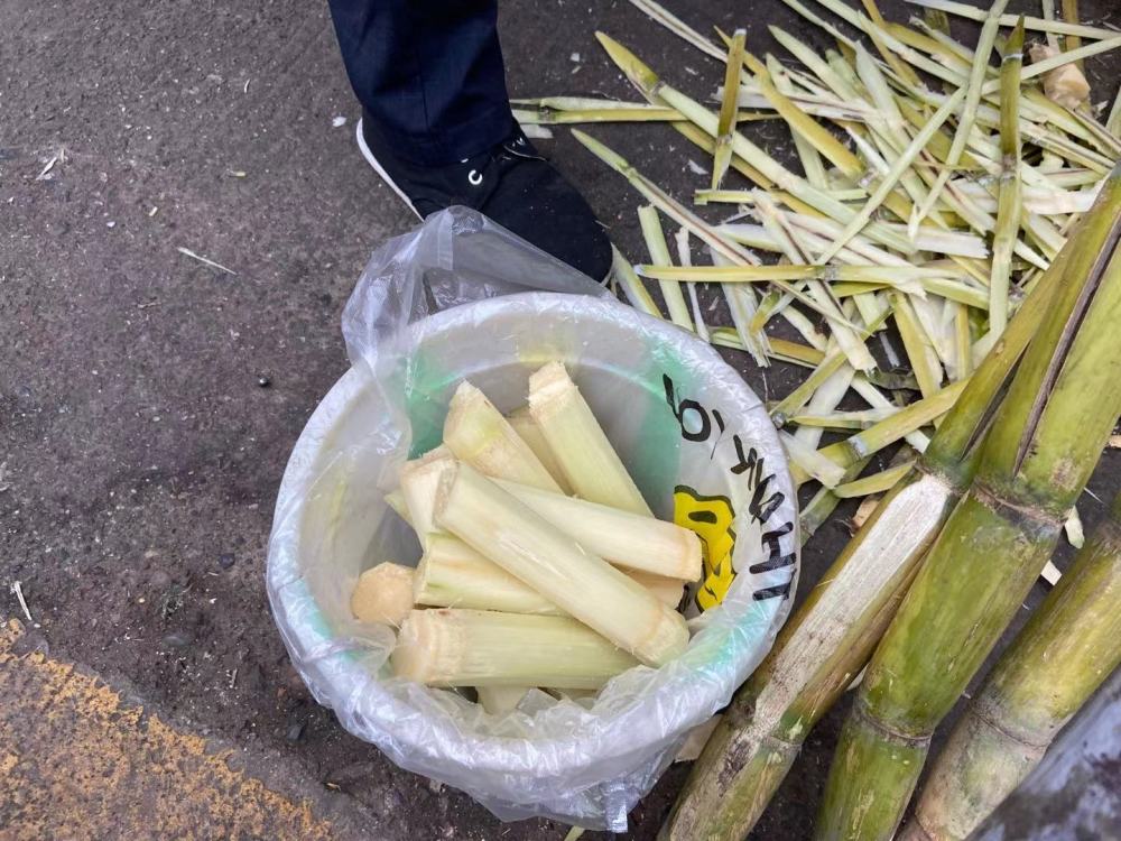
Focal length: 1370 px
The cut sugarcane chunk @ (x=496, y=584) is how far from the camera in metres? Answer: 0.918
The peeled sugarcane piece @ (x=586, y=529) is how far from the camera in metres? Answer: 0.927
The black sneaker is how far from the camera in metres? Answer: 1.253
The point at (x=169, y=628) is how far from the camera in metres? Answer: 1.105
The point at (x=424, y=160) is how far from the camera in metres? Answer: 1.235
